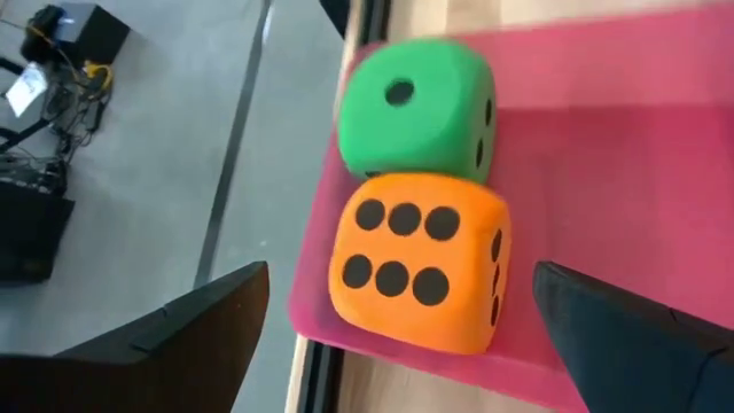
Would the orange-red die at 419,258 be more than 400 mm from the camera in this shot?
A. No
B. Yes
A
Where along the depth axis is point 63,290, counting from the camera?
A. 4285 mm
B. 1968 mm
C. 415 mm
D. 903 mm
B
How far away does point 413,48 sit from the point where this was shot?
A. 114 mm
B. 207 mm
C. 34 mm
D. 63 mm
B
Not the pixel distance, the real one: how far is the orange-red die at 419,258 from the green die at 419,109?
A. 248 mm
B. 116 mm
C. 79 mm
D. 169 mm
C
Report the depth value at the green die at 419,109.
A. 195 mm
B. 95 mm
A
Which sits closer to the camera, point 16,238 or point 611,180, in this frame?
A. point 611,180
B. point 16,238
A
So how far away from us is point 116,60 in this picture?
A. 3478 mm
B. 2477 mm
B
